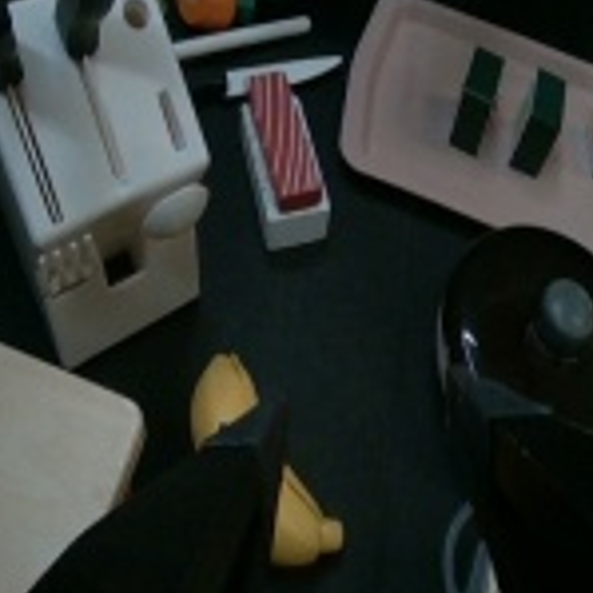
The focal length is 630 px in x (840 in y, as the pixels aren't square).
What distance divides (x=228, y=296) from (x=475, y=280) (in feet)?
0.491

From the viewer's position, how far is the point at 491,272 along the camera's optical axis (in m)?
0.360

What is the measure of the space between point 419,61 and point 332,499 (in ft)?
0.927

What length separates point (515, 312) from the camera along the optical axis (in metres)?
0.350

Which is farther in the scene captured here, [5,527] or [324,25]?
[324,25]

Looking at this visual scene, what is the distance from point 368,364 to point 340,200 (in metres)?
0.096

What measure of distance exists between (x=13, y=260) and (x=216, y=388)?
0.151m

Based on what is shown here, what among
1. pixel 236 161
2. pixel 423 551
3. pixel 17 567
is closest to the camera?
pixel 17 567

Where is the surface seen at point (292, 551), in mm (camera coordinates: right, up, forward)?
(-2, -94, 305)

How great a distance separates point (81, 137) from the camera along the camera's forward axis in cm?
30.1

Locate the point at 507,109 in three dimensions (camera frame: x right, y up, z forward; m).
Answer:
(0.167, 0.111, 0.481)

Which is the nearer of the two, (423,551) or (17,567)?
(17,567)

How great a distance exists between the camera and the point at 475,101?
0.428 meters

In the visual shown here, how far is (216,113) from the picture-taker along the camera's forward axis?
0.448 metres

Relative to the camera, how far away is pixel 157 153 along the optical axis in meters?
0.305

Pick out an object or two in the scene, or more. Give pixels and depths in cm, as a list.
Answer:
- banana (304,527): 30.7 cm
- knife block (85,137): 30.2 cm

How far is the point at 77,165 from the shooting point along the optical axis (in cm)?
29.7

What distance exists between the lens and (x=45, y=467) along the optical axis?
262 mm
